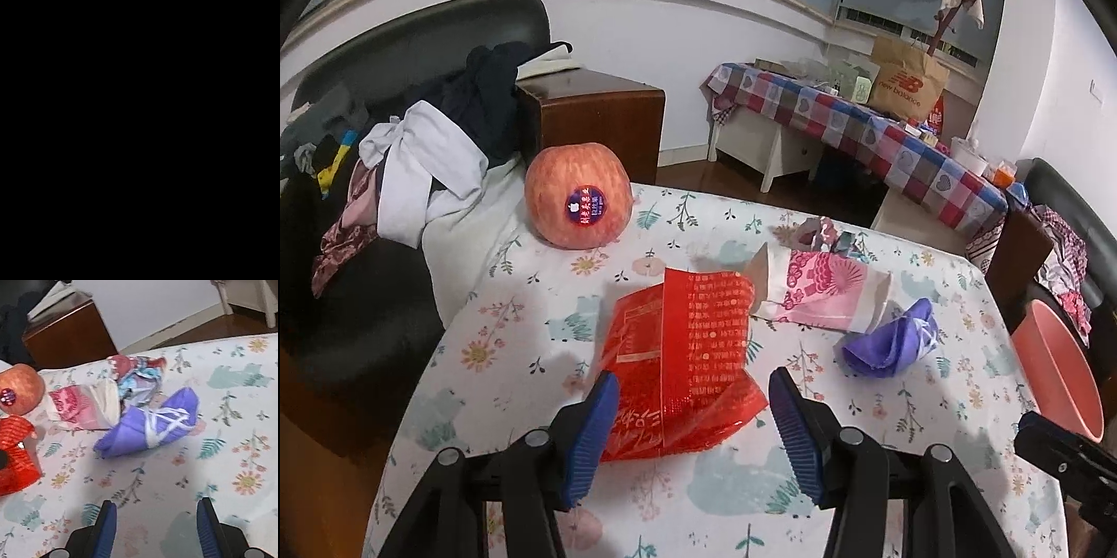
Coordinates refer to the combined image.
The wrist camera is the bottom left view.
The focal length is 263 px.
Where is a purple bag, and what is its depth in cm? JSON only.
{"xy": [151, 422], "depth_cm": 21.8}
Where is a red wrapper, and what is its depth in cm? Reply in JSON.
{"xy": [12, 460], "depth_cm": 23.8}
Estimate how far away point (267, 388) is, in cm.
22.8
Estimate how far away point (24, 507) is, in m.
0.234
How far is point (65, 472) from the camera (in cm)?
24.8
